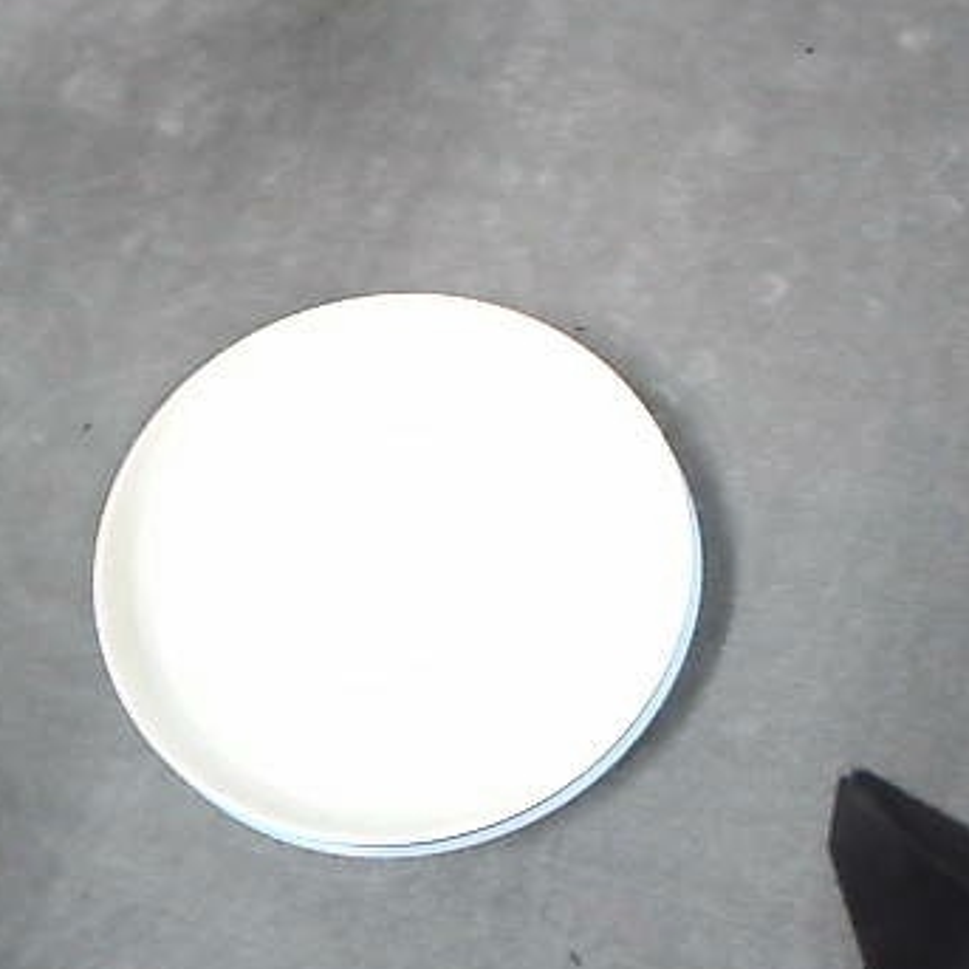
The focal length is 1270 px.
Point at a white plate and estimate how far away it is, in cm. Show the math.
Location: (396, 569)
Edges: (94, 576), (702, 576)
Apparent size = 702 - 94 = 608 px
Physical size ≈ 21.1 cm
Distance = focal length · physical size / apparent size = 1270 · 21.1 / 608 = 44.1 cm
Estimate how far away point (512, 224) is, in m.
0.53
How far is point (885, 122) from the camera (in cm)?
51.1
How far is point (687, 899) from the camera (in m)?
0.38
